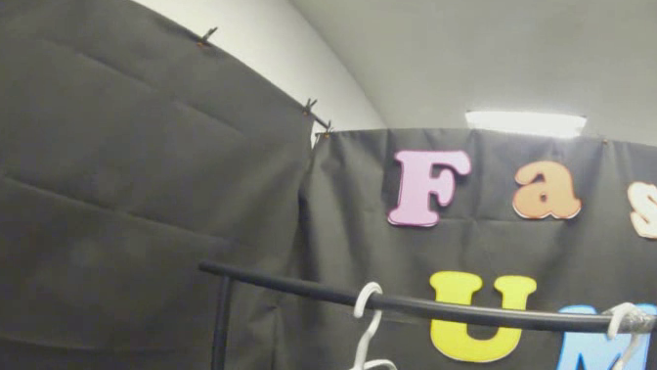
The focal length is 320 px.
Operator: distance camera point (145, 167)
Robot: around 74.5 cm
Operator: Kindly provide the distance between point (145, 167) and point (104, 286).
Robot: around 36.4 cm
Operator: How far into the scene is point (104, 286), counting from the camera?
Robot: around 56.4 cm
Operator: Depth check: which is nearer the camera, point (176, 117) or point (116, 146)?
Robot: point (116, 146)
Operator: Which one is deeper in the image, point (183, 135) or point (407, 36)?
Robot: point (407, 36)
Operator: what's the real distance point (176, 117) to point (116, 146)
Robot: around 22.9 cm
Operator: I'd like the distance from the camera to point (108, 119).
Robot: around 67.4 cm
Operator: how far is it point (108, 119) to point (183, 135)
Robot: around 25.3 cm
